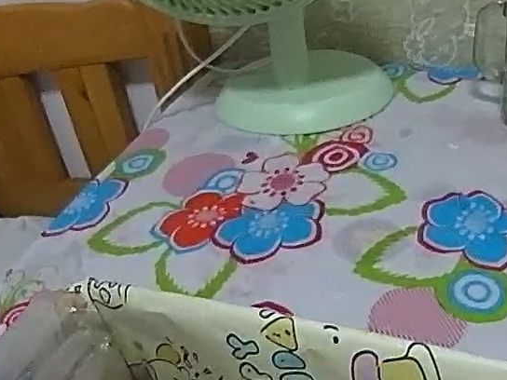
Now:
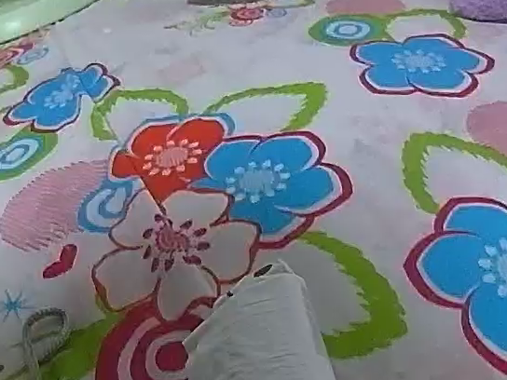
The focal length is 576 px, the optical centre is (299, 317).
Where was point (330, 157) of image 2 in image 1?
out of view
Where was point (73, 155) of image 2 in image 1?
out of view
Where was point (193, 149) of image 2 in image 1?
out of view
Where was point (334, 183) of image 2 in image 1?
out of view
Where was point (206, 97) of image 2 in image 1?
out of view
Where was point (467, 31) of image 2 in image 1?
out of view
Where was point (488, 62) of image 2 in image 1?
out of view
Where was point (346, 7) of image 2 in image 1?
out of view
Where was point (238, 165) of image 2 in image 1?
out of view
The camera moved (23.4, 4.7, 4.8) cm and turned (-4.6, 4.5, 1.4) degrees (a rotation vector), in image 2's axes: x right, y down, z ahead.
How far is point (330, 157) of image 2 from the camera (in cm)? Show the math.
Same point in image 1: out of view, so can't triangulate
Depth by eye ≈ 24.8 cm
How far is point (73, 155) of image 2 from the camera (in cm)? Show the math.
Same point in image 1: out of view, so can't triangulate
Depth by eye ≈ 27.1 cm
